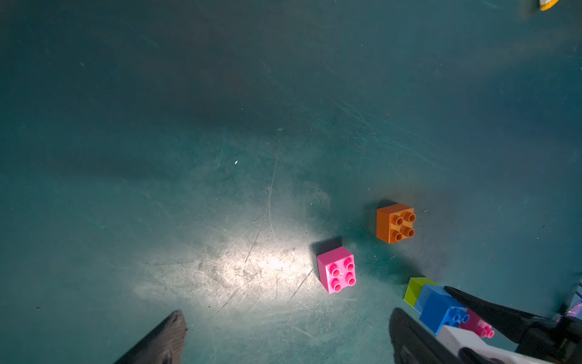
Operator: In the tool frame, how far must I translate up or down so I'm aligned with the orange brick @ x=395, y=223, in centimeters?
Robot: down: 3.1
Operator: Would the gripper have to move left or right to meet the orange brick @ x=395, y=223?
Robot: right
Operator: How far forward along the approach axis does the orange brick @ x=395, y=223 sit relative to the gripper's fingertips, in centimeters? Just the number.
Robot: 10.7
